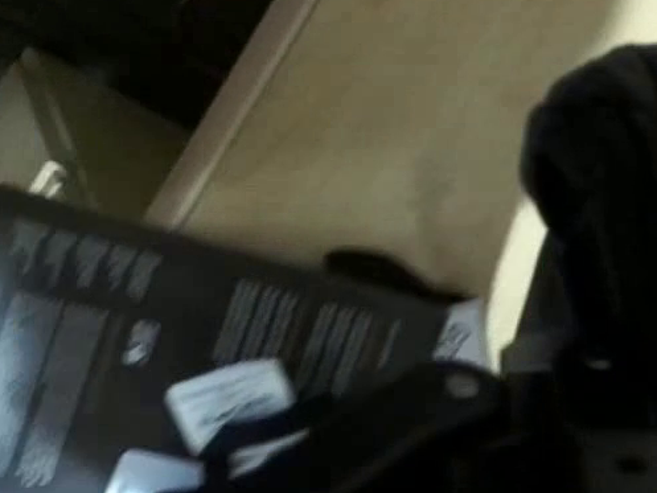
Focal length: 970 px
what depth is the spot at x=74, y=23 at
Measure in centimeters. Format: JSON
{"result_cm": 106.1}
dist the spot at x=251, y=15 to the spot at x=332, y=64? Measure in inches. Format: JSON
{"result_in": 32.6}
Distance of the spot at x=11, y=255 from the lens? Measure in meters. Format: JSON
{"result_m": 0.320}
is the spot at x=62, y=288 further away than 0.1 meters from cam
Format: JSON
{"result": true}
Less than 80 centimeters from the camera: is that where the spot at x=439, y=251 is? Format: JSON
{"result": true}
